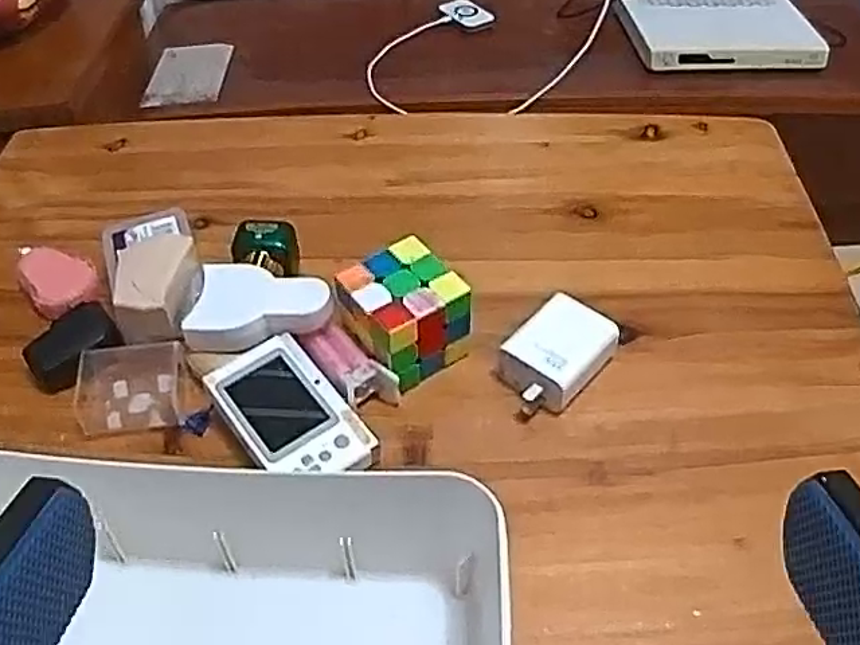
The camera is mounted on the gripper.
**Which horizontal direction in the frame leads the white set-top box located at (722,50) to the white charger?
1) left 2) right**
1

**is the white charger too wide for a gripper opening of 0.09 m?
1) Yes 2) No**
2

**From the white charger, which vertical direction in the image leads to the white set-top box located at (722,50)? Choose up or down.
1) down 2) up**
2

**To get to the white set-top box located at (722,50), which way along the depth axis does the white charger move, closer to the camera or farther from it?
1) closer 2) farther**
2

